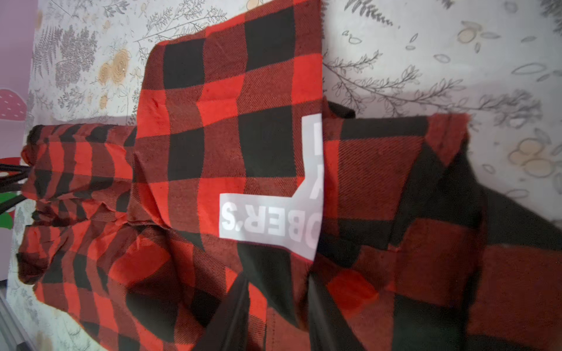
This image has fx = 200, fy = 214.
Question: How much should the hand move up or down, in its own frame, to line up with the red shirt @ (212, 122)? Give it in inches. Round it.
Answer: 2 up

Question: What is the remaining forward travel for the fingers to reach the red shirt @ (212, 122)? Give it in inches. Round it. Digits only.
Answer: 3

